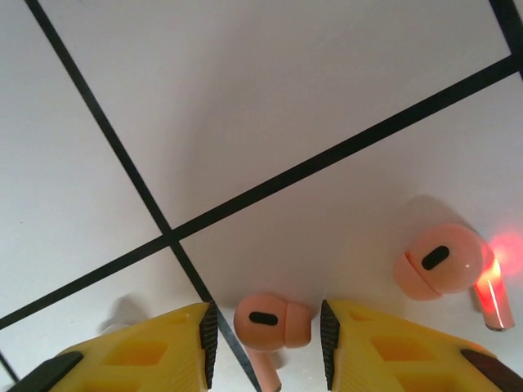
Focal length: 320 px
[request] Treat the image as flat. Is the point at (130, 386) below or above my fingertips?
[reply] In the image, the point at (130, 386) is below the fingertips.
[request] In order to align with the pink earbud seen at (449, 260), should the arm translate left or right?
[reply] Going by the photo, right.
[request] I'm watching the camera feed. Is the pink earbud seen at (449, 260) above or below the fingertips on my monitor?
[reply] The pink earbud seen at (449, 260) appears above the fingertips in the picture.
